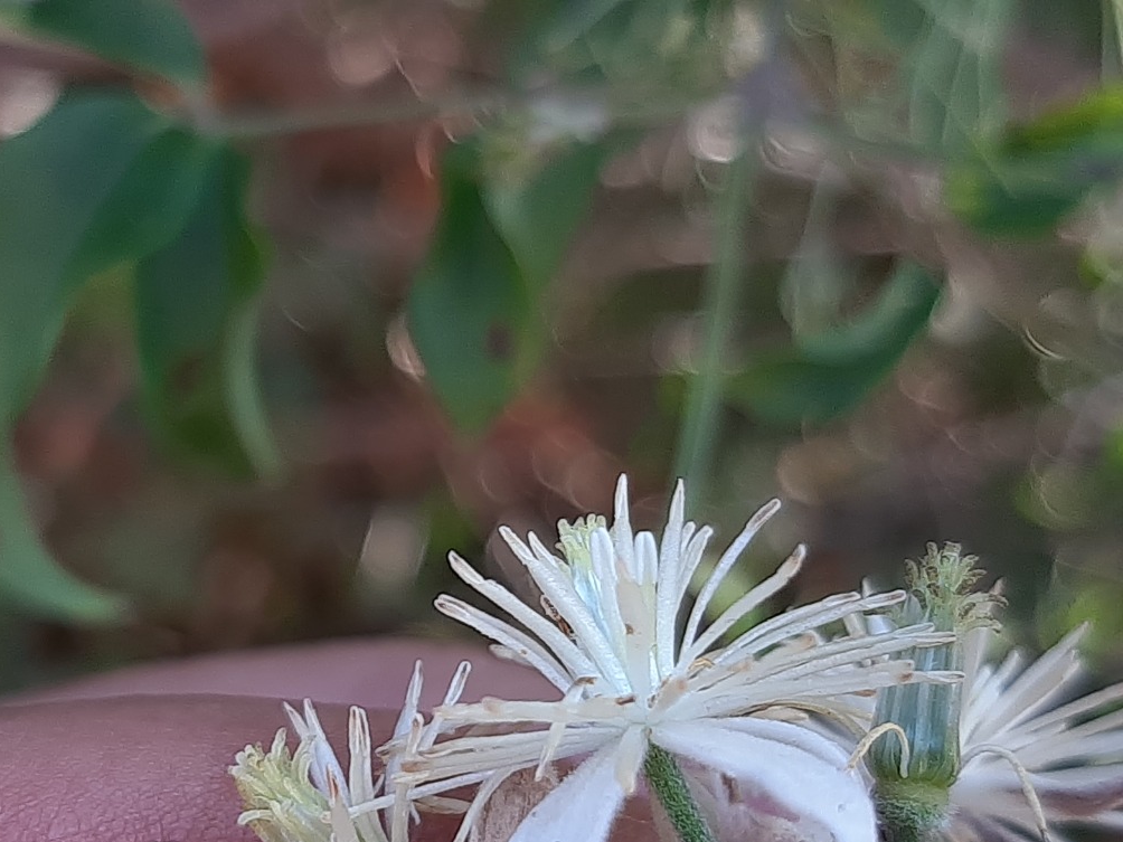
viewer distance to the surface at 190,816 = 9.2 cm.
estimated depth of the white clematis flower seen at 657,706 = 7.0 cm.
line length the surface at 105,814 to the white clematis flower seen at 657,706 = 3.2 cm.
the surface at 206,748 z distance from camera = 9.4 cm.
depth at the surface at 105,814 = 9.2 cm.
